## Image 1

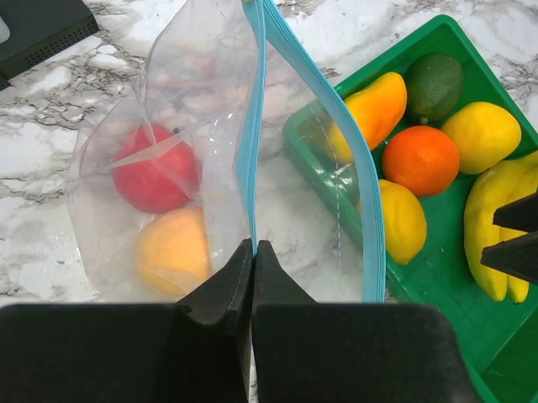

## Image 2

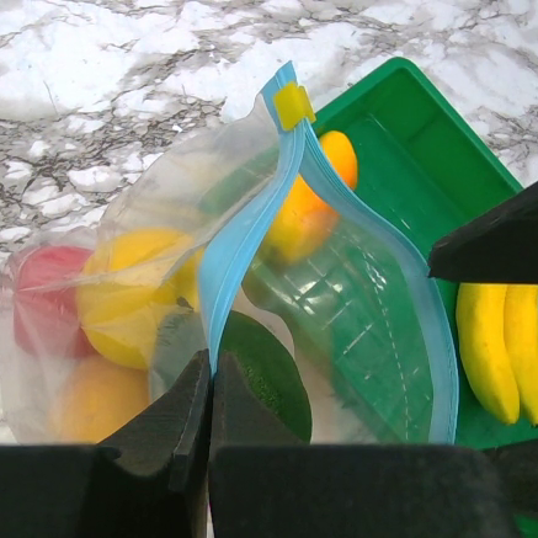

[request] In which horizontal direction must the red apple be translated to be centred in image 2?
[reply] right
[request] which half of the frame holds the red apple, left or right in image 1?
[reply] left
